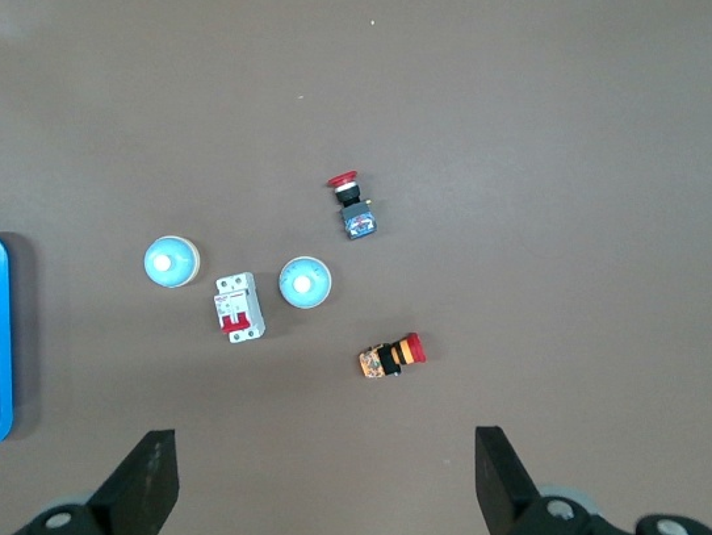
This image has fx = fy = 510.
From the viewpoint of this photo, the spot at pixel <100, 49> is 24.5 inches away.
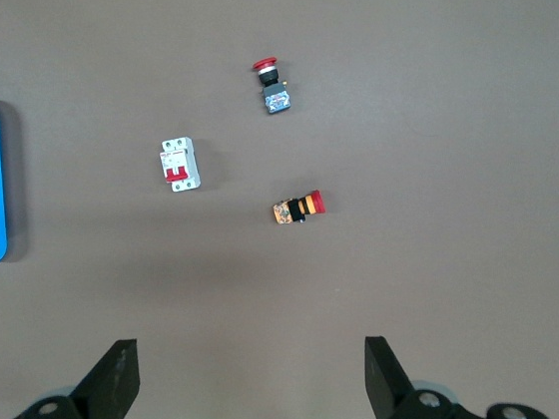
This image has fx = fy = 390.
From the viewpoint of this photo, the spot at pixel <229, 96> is 23.6 inches away.
